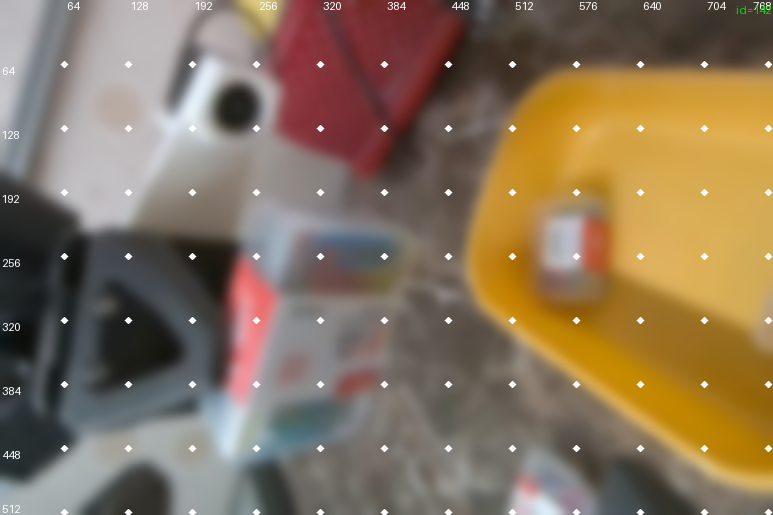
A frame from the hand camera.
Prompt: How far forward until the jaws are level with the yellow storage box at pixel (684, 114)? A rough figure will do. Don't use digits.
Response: Nine inches.

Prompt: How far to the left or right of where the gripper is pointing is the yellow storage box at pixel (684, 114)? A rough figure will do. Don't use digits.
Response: Seven inches to the right.

